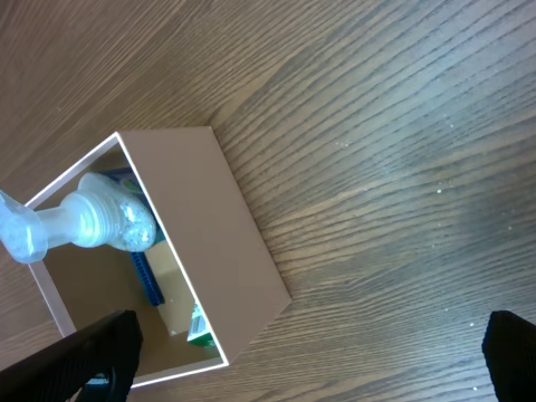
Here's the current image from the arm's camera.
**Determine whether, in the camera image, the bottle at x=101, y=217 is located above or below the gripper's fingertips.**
above

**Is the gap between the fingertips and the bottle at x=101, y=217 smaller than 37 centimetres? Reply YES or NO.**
YES

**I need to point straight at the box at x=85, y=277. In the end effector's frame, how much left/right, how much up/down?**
left 23.5 centimetres / down 16.0 centimetres

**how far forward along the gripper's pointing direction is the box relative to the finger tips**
~23.6 centimetres

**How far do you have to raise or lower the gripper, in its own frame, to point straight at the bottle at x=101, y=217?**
down 4.6 centimetres

